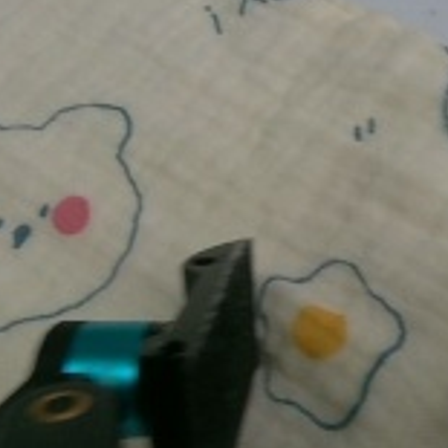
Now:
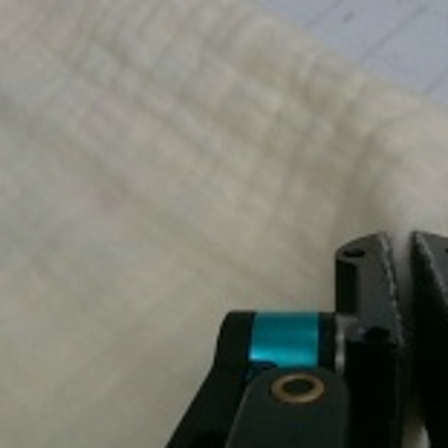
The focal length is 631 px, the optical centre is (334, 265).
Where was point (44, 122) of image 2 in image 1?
out of view
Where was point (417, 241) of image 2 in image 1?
on the gripper
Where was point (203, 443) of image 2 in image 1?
on the gripper
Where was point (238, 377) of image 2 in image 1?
on the gripper
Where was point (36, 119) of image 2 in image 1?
out of view
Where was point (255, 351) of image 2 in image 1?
on the gripper
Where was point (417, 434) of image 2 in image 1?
on the gripper
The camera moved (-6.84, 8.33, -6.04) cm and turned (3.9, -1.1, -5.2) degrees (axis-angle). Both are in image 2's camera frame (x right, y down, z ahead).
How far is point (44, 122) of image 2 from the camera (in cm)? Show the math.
Match in image 1: out of view, so can't triangulate
Depth ≈ 13.6 cm
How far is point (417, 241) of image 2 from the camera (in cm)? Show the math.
Match in image 1: it moves with the camera, so can't triangulate
Depth ≈ 9.9 cm
